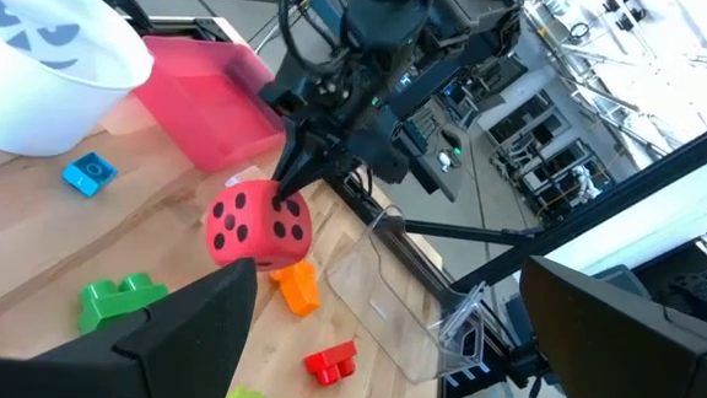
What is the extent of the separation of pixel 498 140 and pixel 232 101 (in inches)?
193.58

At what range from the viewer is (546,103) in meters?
4.921

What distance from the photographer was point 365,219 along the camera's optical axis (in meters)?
0.803

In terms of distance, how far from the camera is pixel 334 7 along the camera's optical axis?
1.146 metres

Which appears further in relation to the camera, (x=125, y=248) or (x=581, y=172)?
(x=581, y=172)

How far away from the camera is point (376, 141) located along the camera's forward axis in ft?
1.166

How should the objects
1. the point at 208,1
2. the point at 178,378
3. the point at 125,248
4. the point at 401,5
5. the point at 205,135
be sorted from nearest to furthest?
the point at 178,378, the point at 401,5, the point at 125,248, the point at 205,135, the point at 208,1

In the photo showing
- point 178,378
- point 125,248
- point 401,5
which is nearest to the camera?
point 178,378

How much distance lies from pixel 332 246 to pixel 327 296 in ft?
0.353

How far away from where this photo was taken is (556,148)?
16.191 feet

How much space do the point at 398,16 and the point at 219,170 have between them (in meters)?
0.330

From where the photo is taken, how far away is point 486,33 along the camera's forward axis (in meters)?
0.590

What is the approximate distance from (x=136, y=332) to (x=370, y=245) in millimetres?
695

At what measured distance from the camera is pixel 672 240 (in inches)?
138.13

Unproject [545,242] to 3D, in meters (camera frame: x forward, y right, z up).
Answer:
(0.738, 0.359, -0.082)

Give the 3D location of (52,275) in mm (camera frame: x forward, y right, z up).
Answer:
(326, -249, -64)

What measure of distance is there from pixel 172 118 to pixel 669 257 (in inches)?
174.05

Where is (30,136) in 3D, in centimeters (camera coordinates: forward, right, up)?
(35.2, -28.8, 5.5)

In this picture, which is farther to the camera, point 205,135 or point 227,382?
point 205,135

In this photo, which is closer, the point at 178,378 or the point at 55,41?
the point at 178,378

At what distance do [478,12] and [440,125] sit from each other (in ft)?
3.628

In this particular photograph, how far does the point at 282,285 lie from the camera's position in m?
0.509

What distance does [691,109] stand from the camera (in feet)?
14.455
